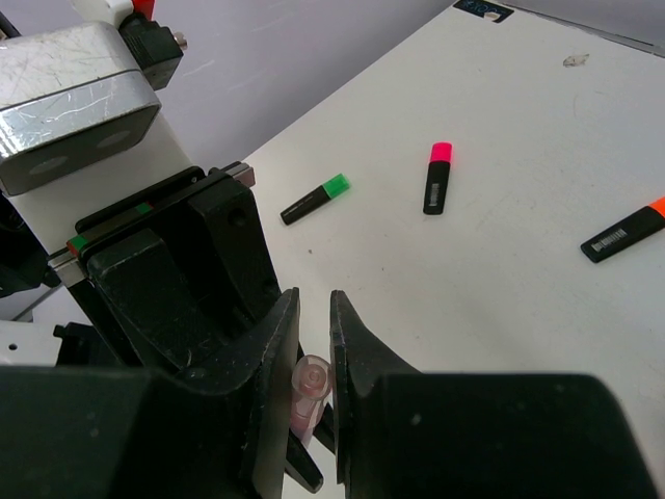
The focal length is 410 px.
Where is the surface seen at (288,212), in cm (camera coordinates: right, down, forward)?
(-6.2, -6.0, 57.1)

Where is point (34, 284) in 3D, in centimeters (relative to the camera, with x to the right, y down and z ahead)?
(-16.2, 1.6, 21.9)

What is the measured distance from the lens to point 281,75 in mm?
680

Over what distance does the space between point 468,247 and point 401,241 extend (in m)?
0.079

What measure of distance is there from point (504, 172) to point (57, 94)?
0.489m

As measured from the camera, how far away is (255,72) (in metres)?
0.655

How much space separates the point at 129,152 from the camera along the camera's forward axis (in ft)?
0.467

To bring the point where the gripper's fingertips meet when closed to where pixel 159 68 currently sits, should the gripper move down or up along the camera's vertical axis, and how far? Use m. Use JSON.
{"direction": "up", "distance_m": 0.069}

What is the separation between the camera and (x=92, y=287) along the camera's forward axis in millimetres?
153

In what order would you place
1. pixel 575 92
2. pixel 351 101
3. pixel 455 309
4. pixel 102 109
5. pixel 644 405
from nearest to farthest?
pixel 102 109
pixel 644 405
pixel 455 309
pixel 575 92
pixel 351 101

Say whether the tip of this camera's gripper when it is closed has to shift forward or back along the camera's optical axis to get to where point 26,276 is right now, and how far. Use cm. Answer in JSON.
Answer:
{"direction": "forward", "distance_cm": 6.3}

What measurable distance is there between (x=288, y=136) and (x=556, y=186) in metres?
0.414

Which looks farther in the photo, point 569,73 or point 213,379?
point 569,73

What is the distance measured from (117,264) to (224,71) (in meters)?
0.593

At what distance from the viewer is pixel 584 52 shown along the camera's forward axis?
542 mm

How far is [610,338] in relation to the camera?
1.199ft

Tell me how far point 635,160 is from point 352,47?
1.572 ft

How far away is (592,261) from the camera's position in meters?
0.401

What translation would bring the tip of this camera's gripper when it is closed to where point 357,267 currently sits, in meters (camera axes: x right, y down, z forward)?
(0.037, -0.002, 0.352)

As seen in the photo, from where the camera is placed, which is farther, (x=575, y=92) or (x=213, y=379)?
(x=575, y=92)

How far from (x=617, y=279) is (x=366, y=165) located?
334 mm

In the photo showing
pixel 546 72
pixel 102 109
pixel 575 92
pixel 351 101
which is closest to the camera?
pixel 102 109

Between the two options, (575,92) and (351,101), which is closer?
(575,92)

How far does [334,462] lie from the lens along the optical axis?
398 millimetres

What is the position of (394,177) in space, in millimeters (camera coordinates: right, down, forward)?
(83, -106, 553)

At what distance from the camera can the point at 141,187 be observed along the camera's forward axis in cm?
14.7

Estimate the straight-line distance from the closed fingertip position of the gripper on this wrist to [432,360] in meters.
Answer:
0.298
